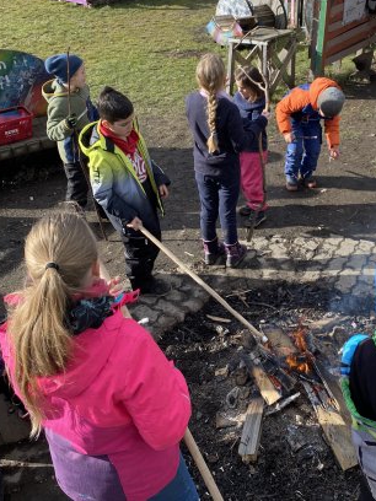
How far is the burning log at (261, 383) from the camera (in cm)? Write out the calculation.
Edge pixels: (245, 356), (275, 403)
Physical size ≈ 38.8 cm
Size in pixels = √((275 - 245)² + (403 - 356)²) = 56 px
Focal length ≈ 600 px
Distance from the camera = focal length · physical size / size in pixels = 600 · 38.8 / 56 = 415.7 cm
